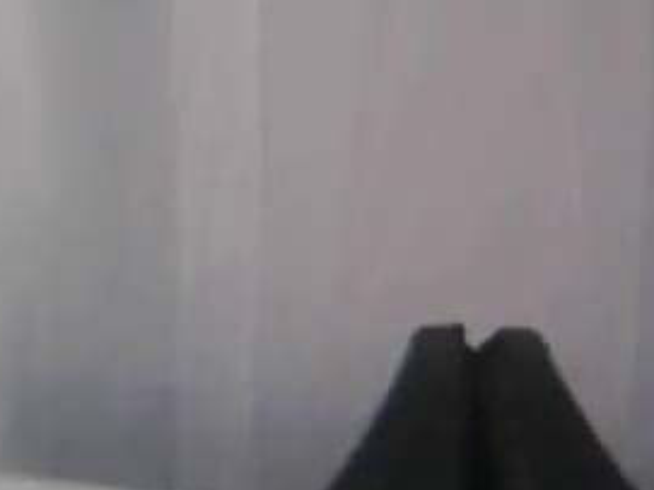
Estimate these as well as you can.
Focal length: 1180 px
What is the distance between the camera and the surface at column 138, row 25 in centimeters? Answer in a sentence. Seen from the camera, the surface at column 138, row 25 lies at a depth of 75.2 cm.
What is the distance between the camera and the surface at column 247, row 353 in centimeters? Answer in a sentence. The surface at column 247, row 353 appears at a camera distance of 81.8 cm.
Quick one: depth of the surface at column 95, row 22 in centimeters? Answer in a sentence. The surface at column 95, row 22 is at a depth of 75.9 cm.
At what distance from the camera does the surface at column 512, row 228 appear in centimeters? Answer in a sentence. The surface at column 512, row 228 is at a depth of 73.4 cm.
Camera-to-surface at column 370, row 56 range in centimeters? Answer in a sentence. Seen from the camera, the surface at column 370, row 56 lies at a depth of 71.8 cm.
Distance of the surface at column 138, row 25 relative to the surface at column 247, row 353 in centimeters? Answer in a sentence. A string stretched from the surface at column 247, row 353 to the surface at column 138, row 25 would measure 22.9 cm.
Compute the depth of the surface at column 8, row 138 in camera coordinates. Measure in centimeters. Answer in a sentence. Along the camera's viewing axis, the surface at column 8, row 138 is 80.4 cm out.
